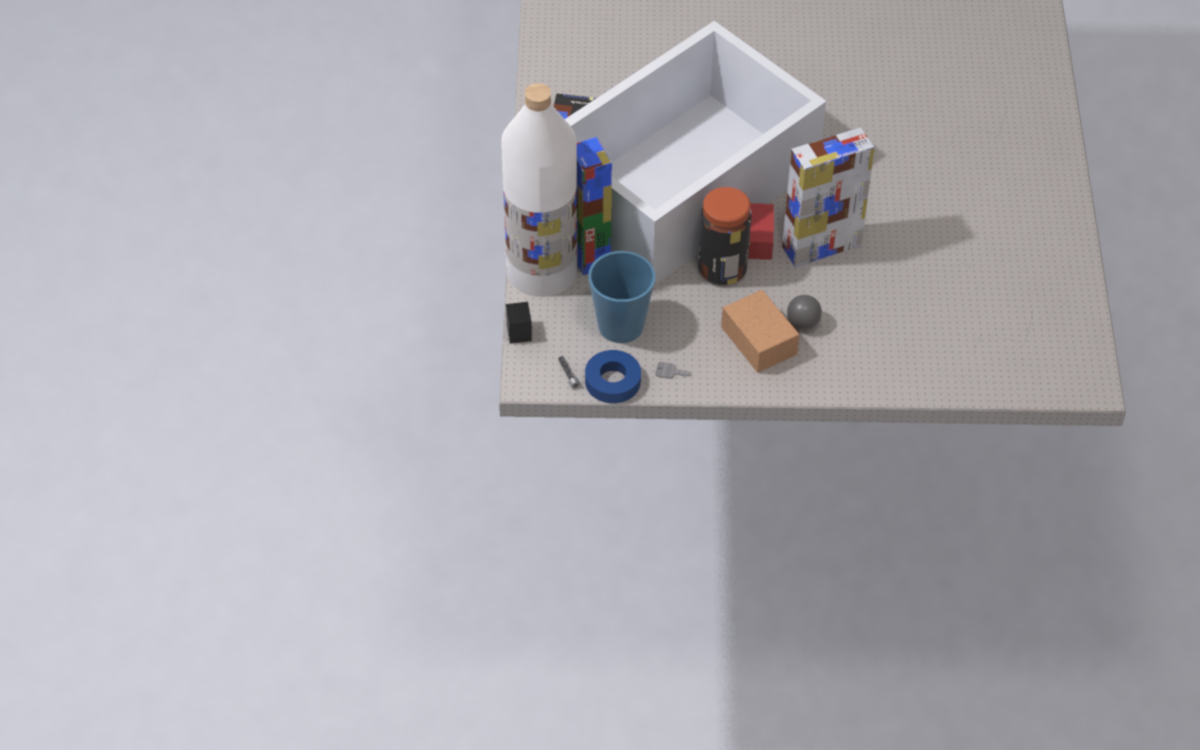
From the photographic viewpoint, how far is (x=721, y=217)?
2.861 meters

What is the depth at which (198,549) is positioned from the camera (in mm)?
3597

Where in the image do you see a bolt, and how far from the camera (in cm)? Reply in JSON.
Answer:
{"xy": [569, 373], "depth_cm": 285.4}

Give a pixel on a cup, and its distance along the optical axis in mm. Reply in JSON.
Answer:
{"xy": [622, 294], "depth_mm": 2910}

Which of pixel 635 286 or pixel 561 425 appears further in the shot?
pixel 561 425

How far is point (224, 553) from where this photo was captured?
141.45 inches

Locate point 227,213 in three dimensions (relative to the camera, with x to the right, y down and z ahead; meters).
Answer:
(-0.633, -0.274, 4.026)

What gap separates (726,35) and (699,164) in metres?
0.170

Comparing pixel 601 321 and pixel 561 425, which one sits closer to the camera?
pixel 601 321

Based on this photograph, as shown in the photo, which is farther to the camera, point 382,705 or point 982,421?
point 382,705

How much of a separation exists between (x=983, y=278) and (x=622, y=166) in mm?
489

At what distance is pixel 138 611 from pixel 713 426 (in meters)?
0.935

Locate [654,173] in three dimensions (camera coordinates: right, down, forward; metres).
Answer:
(0.071, -0.260, 3.068)

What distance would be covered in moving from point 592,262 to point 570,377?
0.175m

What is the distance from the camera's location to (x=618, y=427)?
3746 millimetres

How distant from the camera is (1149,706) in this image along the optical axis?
11.268ft

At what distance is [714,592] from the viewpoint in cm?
355.4

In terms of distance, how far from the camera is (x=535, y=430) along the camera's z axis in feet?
12.273

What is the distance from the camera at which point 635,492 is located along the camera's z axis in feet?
12.031
